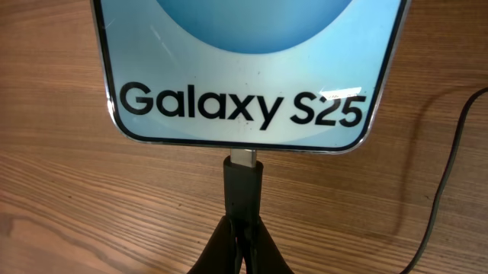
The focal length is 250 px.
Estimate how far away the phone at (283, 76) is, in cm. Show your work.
Physical size ≈ 6.6 cm
Endpoints: (105, 76), (386, 76)
Apparent size = 386 - 105 = 281 px
Distance from the camera = focal length × physical size / apparent size = 250 × 6.6 / 281 = 5.9 cm
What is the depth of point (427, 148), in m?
0.240
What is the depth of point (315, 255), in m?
0.274
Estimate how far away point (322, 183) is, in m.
0.270
